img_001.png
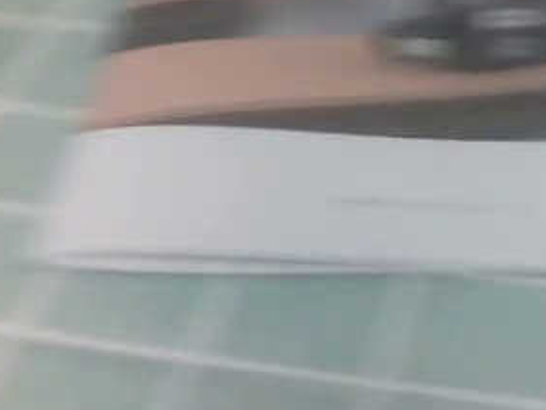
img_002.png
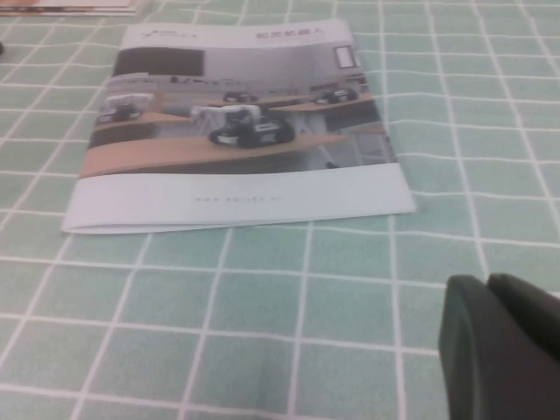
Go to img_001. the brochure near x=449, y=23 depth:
36 cm
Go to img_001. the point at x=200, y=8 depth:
37 cm
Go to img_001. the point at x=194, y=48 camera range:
36 cm
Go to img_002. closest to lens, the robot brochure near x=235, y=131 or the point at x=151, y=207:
The point at x=151, y=207
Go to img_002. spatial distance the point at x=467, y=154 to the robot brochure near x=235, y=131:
16 cm
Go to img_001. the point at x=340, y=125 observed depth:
34 cm
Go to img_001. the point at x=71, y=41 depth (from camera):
38 cm
